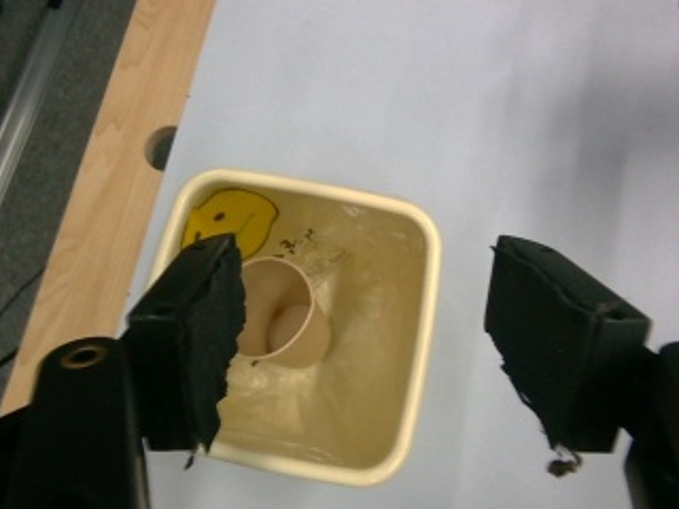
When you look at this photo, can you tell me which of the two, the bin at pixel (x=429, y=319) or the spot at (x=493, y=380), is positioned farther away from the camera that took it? The spot at (x=493, y=380).
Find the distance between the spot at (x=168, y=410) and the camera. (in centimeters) 7.5 centimeters.
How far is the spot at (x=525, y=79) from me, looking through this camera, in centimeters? 44.6 centimeters.
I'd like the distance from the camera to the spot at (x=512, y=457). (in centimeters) 37.0 centimeters.
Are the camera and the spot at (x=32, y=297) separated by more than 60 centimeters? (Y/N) Y.
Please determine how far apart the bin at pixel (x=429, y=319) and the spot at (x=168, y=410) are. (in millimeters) 194 millimeters.
